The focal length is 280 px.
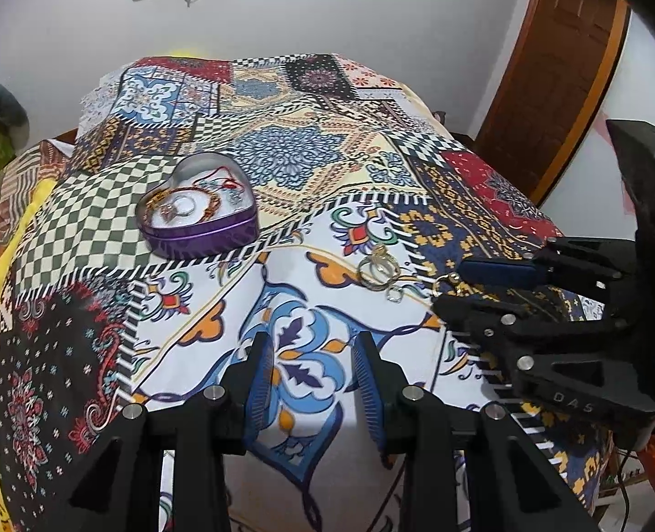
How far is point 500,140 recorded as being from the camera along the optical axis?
1.597 m

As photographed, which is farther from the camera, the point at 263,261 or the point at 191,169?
the point at 191,169

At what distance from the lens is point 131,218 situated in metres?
0.208

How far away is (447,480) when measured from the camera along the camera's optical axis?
45mm

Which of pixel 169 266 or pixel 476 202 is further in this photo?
pixel 476 202

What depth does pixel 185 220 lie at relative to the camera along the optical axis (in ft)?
0.624

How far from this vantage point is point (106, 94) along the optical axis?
0.328 metres

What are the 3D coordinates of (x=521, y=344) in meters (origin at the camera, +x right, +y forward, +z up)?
(0.087, 0.100, -0.034)

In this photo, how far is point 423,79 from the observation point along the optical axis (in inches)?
55.88

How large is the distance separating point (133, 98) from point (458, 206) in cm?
52.3

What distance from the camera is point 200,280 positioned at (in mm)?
184

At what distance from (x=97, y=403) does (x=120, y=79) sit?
0.565 meters

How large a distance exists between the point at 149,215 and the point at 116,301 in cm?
7.2

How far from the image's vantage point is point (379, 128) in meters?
0.362

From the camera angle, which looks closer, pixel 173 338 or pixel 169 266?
pixel 173 338

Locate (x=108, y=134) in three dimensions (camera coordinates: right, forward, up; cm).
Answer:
(-31.8, 28.1, 19.5)

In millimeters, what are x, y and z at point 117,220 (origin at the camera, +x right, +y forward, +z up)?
(-191, 201, 42)

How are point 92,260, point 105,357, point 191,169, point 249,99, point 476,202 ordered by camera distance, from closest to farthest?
point 105,357
point 92,260
point 191,169
point 476,202
point 249,99

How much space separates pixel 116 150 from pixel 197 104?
0.583 feet

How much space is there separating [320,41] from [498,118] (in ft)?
4.517

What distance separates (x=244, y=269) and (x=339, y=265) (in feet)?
0.240

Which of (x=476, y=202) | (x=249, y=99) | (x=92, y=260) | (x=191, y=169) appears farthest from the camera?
(x=249, y=99)

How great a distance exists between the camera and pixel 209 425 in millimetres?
61
